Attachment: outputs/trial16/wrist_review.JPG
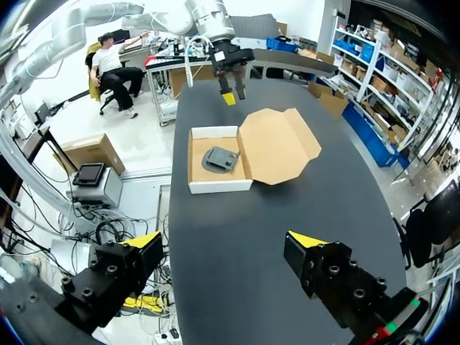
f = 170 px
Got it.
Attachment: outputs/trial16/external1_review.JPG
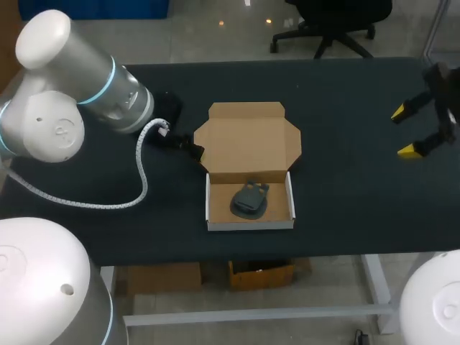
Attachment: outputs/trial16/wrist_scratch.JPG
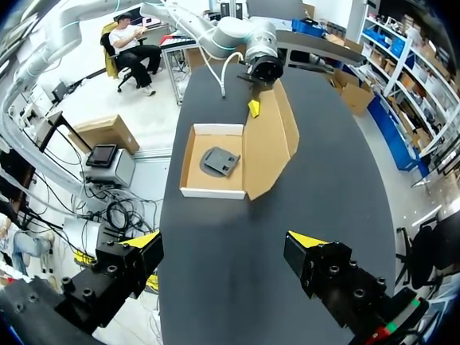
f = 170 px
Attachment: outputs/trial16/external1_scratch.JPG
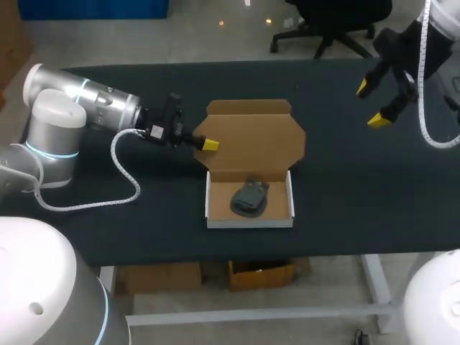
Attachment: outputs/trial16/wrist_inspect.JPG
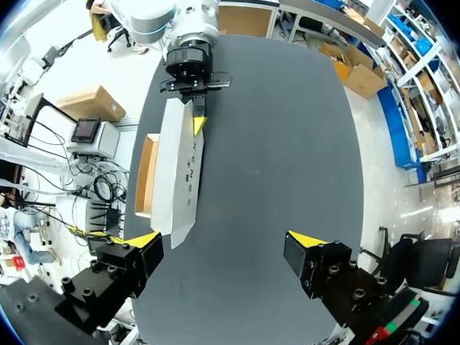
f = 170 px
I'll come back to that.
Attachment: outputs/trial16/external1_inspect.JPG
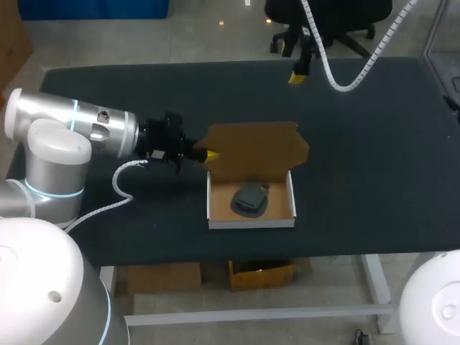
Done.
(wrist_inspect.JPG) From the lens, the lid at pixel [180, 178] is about 235 millimetres away.
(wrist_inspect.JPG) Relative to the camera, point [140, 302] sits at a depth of 318 millimetres.
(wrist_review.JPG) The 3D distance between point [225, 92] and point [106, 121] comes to 2286 millimetres.
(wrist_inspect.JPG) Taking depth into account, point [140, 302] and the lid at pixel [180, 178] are 412 millimetres apart.
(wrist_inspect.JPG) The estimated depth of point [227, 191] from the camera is 394 millimetres.
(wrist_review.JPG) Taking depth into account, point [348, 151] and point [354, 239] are 356 millimetres apart.
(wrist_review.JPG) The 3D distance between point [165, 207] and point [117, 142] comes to 1066 millimetres.
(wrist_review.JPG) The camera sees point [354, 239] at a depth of 327 millimetres.
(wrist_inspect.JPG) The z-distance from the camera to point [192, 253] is 360 millimetres.
